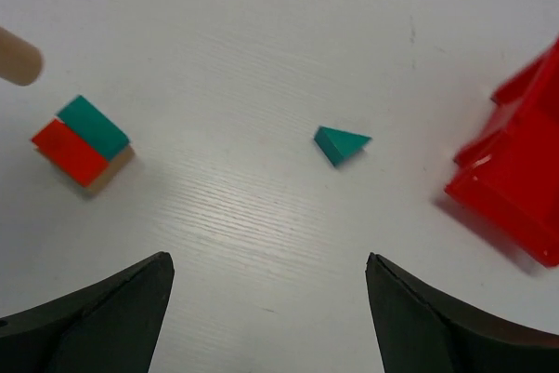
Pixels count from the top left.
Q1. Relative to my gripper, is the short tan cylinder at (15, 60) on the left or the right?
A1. left

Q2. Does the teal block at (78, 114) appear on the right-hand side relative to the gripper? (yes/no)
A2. No

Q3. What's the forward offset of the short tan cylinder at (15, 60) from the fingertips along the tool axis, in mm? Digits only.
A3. 103

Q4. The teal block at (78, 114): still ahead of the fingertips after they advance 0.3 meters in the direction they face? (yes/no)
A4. No

